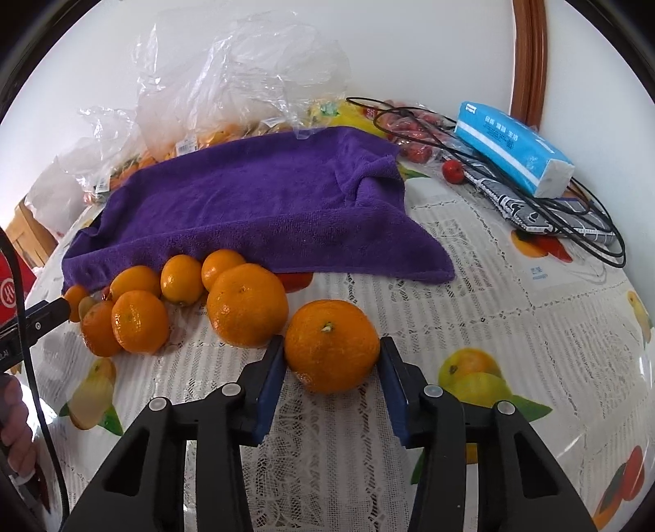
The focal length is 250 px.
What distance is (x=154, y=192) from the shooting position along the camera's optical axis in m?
0.282

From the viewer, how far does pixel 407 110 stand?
296 millimetres

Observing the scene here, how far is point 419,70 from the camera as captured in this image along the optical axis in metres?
0.338

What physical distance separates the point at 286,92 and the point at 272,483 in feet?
1.257

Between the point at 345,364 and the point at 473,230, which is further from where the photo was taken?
the point at 473,230

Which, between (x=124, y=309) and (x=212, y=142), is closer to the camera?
(x=124, y=309)

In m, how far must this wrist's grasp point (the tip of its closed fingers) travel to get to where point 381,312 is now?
0.036

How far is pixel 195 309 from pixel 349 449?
12.9 centimetres

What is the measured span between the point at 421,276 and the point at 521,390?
0.096m

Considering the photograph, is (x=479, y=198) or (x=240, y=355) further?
(x=479, y=198)

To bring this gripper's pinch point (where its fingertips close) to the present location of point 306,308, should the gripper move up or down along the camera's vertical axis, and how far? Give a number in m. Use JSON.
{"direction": "up", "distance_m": 0.023}

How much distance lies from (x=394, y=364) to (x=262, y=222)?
11.0cm

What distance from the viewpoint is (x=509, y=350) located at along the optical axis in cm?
11.7

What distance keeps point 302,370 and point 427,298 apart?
90 mm

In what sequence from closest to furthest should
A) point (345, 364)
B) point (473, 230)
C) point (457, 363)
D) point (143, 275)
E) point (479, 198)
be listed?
point (345, 364) → point (457, 363) → point (143, 275) → point (473, 230) → point (479, 198)

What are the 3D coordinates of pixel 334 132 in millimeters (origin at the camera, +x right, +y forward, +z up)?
(3, 276, 181)

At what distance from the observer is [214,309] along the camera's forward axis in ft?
0.370

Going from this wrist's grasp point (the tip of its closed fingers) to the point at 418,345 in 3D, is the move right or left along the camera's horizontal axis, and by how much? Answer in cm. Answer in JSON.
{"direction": "right", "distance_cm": 4.6}

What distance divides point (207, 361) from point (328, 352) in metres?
0.081

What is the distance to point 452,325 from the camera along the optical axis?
13.4cm

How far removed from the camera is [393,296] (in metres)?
0.151

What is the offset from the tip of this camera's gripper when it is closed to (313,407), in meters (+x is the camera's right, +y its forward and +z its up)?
(-0.010, -0.019, -0.026)

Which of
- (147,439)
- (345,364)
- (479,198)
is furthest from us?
(479,198)

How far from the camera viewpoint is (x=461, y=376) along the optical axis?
113 mm

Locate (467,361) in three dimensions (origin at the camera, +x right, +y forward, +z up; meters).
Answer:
(0.073, 0.118, -0.045)

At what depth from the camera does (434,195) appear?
0.715ft

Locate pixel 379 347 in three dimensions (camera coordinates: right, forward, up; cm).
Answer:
(2.0, 10.4, -2.9)
